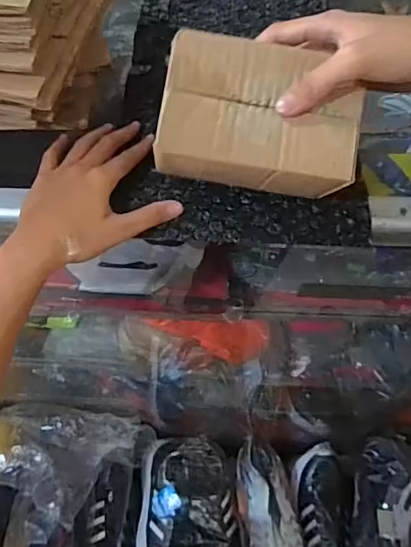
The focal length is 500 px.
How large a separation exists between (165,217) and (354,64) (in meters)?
0.178

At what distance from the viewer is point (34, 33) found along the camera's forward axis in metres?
0.338

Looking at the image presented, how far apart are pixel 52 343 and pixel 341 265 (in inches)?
18.35

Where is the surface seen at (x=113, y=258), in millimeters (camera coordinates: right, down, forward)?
(-104, -19, 551)

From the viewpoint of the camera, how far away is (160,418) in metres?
1.076

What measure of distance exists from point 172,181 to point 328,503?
83.7 cm

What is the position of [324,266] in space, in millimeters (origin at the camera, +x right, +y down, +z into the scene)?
(124, -11, 544)

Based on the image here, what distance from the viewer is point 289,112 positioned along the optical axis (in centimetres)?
31.7

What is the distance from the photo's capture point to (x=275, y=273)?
0.537m

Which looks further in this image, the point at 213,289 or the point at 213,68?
the point at 213,289

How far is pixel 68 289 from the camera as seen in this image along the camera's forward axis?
535 mm

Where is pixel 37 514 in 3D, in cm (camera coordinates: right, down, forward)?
(-28.7, 40.3, 88.0)

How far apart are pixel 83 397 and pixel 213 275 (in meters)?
0.533

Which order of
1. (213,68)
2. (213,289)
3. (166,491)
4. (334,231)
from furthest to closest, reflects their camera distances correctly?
(166,491), (213,289), (334,231), (213,68)

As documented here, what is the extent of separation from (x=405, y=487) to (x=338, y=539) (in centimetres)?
15.6

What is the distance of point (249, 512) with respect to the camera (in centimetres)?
102.2

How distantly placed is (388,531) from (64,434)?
0.580 m

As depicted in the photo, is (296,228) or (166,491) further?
(166,491)

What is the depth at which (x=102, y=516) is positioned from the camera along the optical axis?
96.8 centimetres

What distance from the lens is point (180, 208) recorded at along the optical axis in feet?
1.318

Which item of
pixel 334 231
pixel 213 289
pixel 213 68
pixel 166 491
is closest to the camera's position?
pixel 213 68

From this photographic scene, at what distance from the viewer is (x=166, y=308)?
558mm

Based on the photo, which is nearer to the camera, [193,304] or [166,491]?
[193,304]
